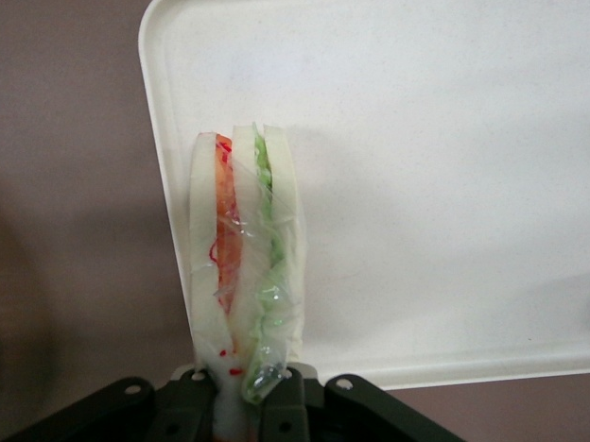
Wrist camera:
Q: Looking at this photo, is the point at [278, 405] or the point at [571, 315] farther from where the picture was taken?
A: the point at [571, 315]
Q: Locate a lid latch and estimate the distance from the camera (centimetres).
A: not in frame
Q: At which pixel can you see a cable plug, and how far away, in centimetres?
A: cable plug not found
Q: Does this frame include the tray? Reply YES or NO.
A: YES
